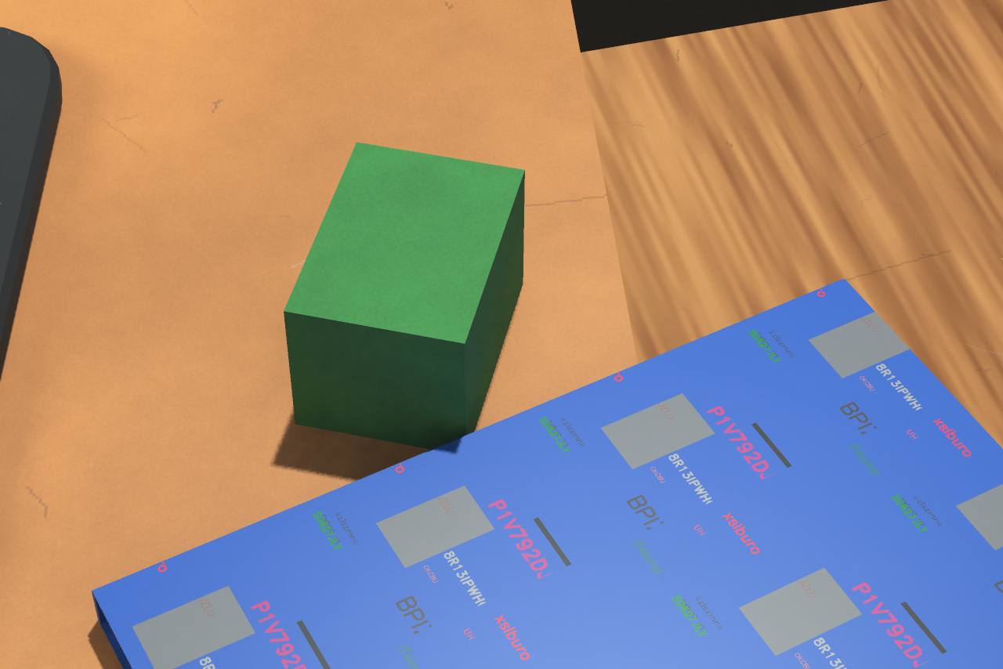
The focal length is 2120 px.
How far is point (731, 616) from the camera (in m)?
0.45
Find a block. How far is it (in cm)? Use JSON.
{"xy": [407, 297], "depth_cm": 47.4}
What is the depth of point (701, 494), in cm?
47.0
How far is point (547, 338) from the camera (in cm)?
51.9
